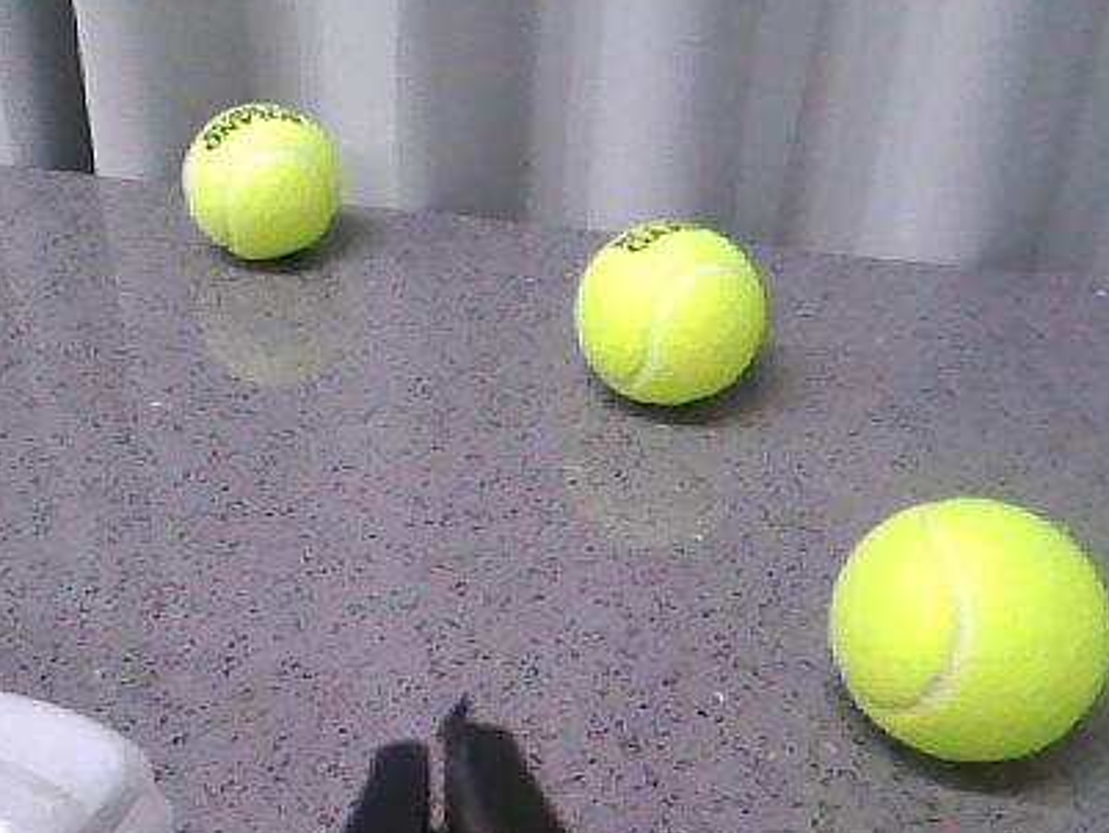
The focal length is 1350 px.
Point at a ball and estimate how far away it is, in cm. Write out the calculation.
Position in the image: (972, 627)
Edge pixels: (972, 497), (972, 759)
Span in the image = 759 - 497 = 262 px
Actual span ≈ 6.5 cm
Distance from the camera = focal length * actual span / span in the image = 1350 * 6.5 / 262 = 33.5 cm
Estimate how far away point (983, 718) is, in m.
0.33
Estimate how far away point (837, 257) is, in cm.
61.7
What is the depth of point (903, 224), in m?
0.61
